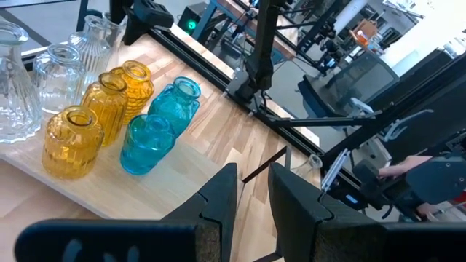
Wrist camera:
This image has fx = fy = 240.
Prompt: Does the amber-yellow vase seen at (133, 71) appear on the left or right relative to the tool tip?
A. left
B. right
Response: A

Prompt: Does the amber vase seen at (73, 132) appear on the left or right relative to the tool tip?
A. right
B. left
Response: B

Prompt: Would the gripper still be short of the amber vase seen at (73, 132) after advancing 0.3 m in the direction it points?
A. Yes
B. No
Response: B

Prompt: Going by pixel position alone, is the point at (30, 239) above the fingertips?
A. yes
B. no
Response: B

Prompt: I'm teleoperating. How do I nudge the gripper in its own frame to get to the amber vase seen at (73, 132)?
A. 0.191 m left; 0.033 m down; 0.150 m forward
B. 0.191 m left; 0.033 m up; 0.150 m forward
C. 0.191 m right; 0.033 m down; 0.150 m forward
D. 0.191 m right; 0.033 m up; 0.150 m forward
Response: A

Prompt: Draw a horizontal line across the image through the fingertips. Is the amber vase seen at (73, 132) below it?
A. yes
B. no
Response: B

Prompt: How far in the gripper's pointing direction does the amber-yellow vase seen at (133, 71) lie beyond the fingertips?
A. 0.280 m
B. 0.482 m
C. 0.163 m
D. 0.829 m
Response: A

